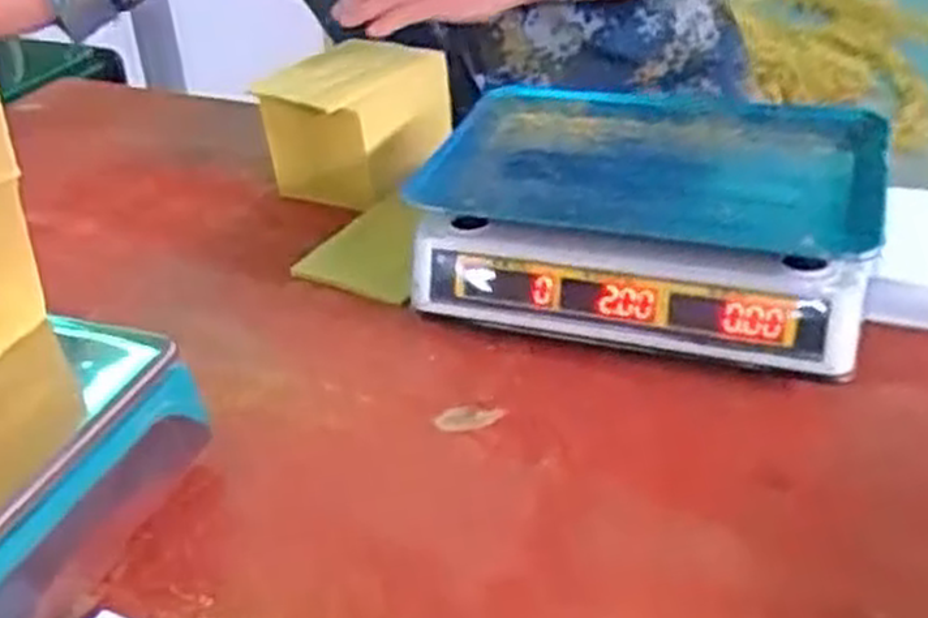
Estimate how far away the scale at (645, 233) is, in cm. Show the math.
Edges: (403, 199), (885, 233)
True size ≈ 38.2 cm
Apparent size = √((885 − 403)² + (233 − 199)²) = 483 px
Focal length ≈ 1020 px
Distance = focal length × true size / apparent size = 1020 × 38.2 / 483 = 80.7 cm
